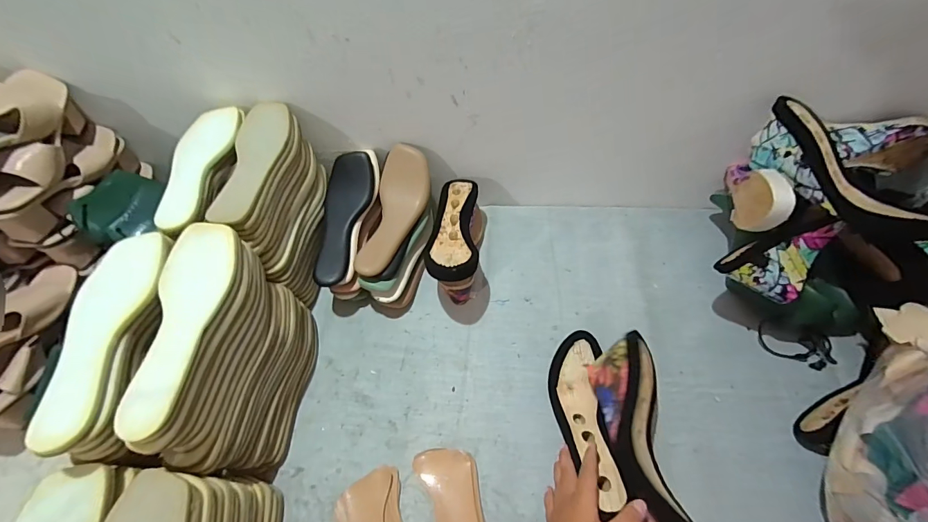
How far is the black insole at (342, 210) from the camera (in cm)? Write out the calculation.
Endpoints: (361, 151), (326, 287)
Real size ≈ 23.4 cm
Size in the image = sqrt((361 - 326)^2 + (287 - 151)^2) = 140 px
Focal length ≈ 400 px
Depth = focal length * real size / size in the image = 400 * 23.4 / 140 = 66.9 cm
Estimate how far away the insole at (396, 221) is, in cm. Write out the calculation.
Endpoints: (413, 146), (374, 276)
Real size ≈ 22.7 cm
Size in the image = sqrt((413 - 374)^2 + (276 - 146)^2) = 136 px
Depth = focal length * real size / size in the image = 400 * 22.7 / 136 = 66.8 cm
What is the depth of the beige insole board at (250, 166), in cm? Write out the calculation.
Endpoints: (284, 104), (213, 222)
Real size ≈ 19.9 cm
Size in the image = sqrt((284 - 213)^2 + (222 - 104)^2) = 138 px
Depth = focal length * real size / size in the image = 400 * 19.9 / 138 = 57.7 cm
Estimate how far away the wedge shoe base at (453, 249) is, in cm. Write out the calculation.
Endpoints: (474, 181), (444, 293)
Real size ≈ 19.8 cm
Size in the image = sqrt((474 - 444)^2 + (293 - 181)^2) = 116 px
Depth = focal length * real size / size in the image = 400 * 19.8 / 116 = 68.3 cm
